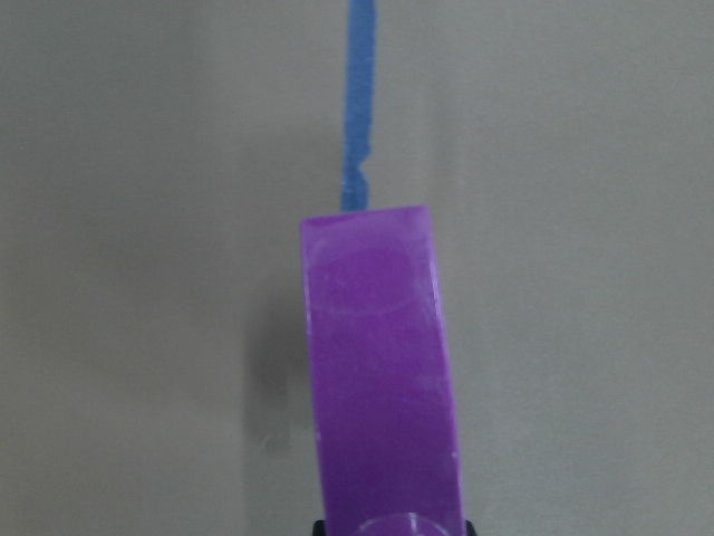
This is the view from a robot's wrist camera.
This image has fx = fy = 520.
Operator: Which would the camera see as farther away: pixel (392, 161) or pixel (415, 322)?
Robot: Probably pixel (392, 161).
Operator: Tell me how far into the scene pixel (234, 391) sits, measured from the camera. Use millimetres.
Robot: Roughly 188 mm from the viewpoint.
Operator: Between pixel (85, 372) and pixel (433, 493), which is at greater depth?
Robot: Probably pixel (85, 372).
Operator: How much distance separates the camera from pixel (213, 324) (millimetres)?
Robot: It's about 185 mm away.
